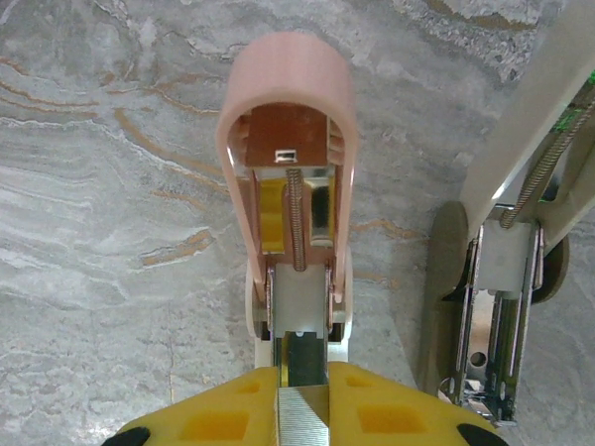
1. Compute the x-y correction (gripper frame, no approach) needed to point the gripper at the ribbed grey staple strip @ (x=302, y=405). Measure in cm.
Left by 0.0 cm / down by 0.4 cm
